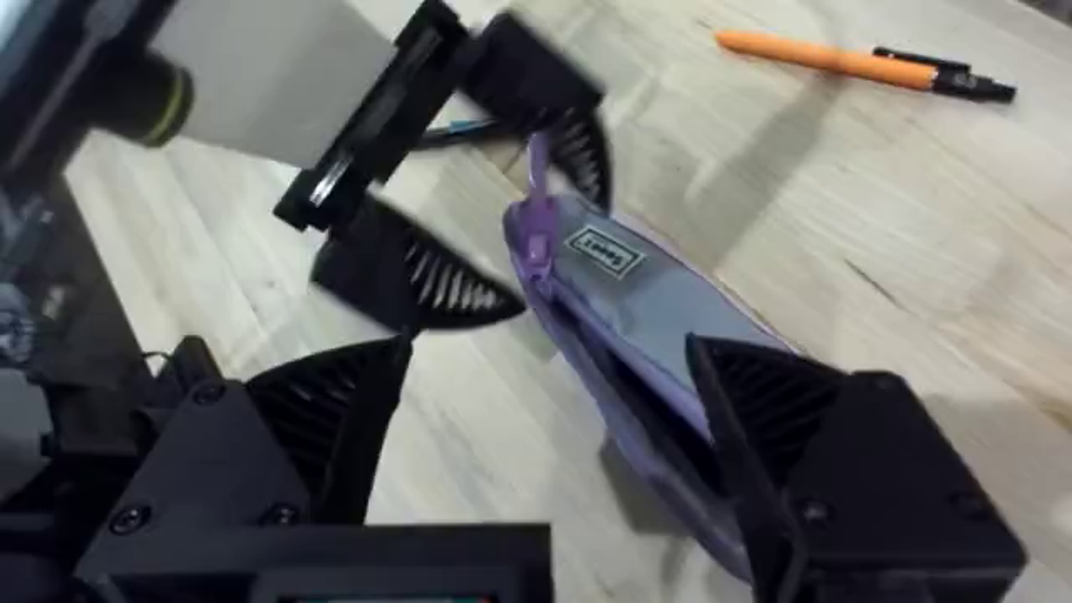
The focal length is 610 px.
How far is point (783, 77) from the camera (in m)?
0.330
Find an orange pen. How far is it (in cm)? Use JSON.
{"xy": [913, 72], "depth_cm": 29.2}
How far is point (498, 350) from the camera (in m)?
0.389
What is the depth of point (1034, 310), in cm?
26.3
